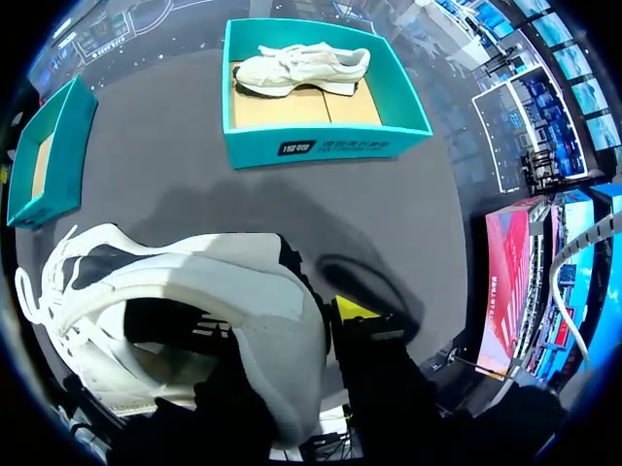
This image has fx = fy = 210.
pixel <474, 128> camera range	2.039 meters
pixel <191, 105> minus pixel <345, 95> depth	-0.105 meters
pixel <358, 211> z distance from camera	0.425 meters
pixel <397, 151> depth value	0.419 meters
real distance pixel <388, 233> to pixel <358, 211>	0.091 meters
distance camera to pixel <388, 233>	0.444 meters
